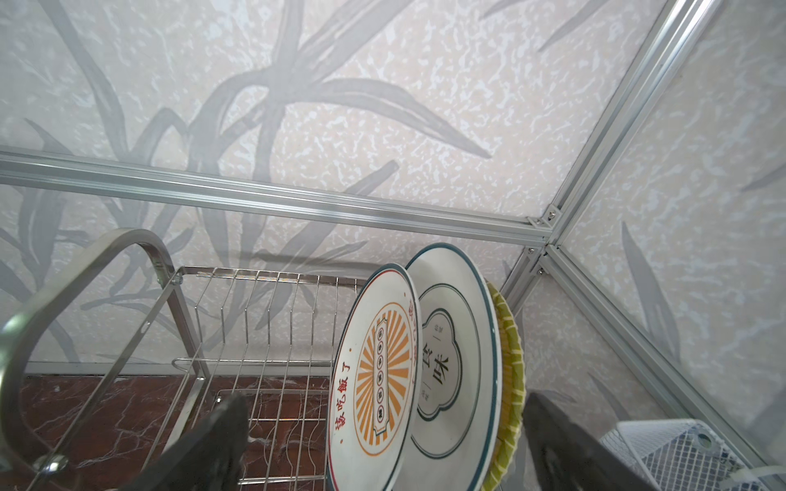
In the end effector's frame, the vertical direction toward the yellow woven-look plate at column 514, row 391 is down.
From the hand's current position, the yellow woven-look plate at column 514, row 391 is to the right.
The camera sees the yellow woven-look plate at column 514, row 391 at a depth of 17.8 centimeters.
